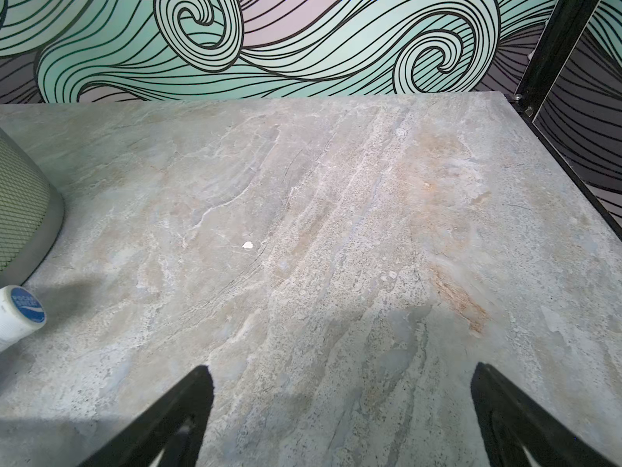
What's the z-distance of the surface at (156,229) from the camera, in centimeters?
25.5

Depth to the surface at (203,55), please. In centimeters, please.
39.3

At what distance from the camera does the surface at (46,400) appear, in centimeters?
17.8

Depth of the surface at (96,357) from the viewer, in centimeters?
19.0

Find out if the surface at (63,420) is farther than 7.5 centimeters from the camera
yes

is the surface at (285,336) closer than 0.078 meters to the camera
no

